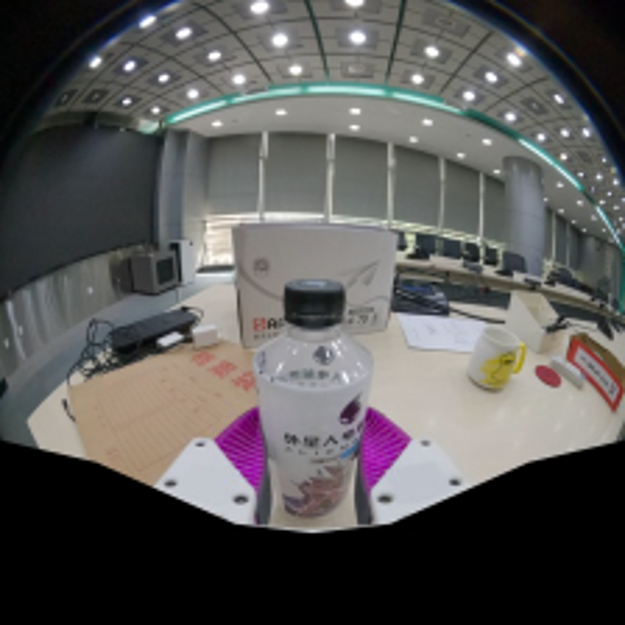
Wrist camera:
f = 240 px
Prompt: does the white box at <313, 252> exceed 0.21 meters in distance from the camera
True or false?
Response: True.

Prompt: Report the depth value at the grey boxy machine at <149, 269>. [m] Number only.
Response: 3.00

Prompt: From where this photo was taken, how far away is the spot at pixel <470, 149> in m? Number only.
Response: 3.30

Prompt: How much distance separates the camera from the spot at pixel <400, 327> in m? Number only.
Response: 0.56

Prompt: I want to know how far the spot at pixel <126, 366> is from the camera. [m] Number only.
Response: 0.33

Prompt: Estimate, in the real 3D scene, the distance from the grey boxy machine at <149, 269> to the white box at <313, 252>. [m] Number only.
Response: 3.61

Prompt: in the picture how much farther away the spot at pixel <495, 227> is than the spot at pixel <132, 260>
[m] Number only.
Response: 1.88

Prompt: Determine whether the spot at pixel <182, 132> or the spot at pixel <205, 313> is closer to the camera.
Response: spot at pixel <205, 313>

